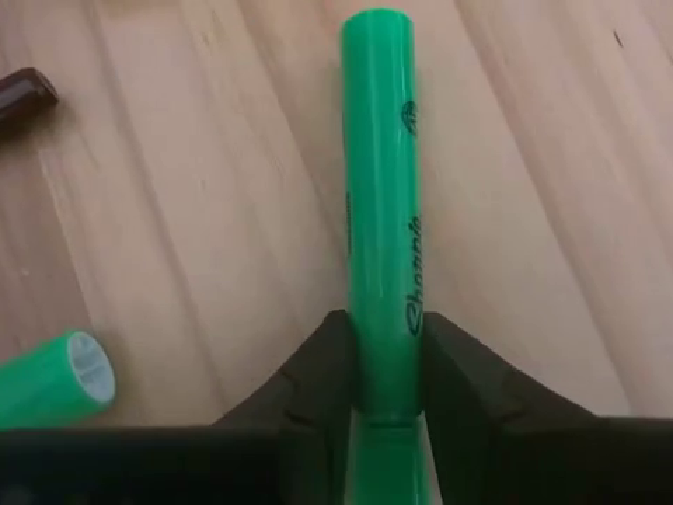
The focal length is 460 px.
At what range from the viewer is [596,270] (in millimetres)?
110

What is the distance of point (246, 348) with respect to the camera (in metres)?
0.101

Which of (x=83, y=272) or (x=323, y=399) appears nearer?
(x=323, y=399)

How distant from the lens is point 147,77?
0.107 meters

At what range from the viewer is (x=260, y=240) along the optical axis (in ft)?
0.343

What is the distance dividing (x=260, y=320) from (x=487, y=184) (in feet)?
0.208

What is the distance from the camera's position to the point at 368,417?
0.300 ft

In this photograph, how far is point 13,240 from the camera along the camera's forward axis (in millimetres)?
100

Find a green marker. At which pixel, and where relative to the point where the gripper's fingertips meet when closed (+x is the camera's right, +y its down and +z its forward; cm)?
(379, 211), offset (-0.3, -2.8, -1.5)

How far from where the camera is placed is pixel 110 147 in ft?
0.342

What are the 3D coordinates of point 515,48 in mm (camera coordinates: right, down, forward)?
(46, -52, 116)

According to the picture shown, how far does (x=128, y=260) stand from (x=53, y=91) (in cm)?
4.2

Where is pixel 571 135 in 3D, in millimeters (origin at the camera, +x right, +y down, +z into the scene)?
(60, -30, 114)

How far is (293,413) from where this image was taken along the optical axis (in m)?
0.061

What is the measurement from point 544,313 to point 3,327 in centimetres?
12.2

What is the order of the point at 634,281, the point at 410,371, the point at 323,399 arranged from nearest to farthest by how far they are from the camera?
the point at 323,399, the point at 410,371, the point at 634,281

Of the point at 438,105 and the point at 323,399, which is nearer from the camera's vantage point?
the point at 323,399

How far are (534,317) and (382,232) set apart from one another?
0.045 m
